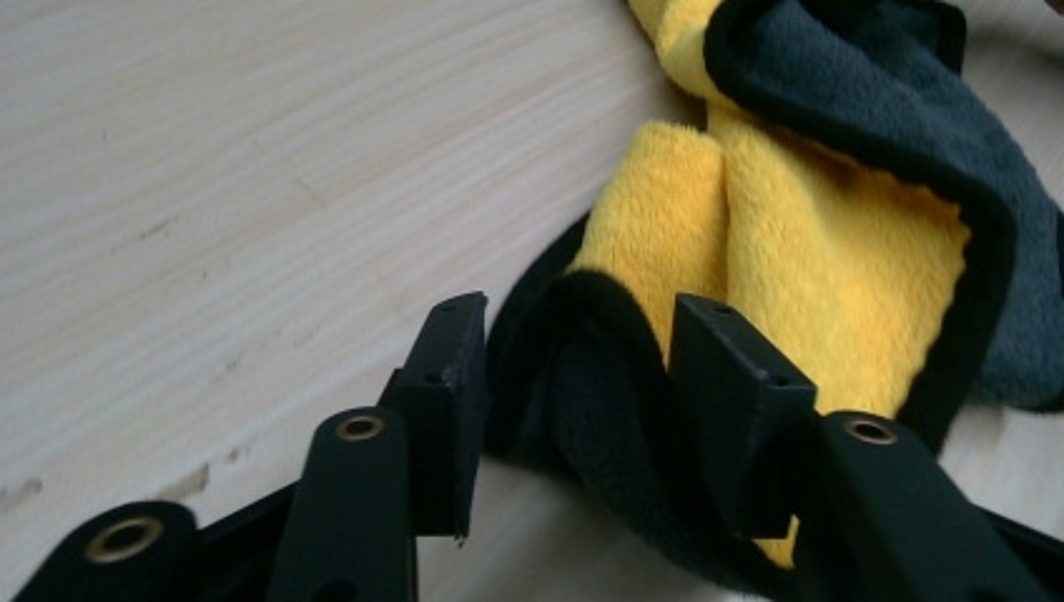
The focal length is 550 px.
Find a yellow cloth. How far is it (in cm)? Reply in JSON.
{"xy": [744, 219], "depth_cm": 14.1}
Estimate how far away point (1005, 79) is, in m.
0.254
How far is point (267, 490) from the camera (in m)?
0.130
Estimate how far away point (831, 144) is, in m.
0.157
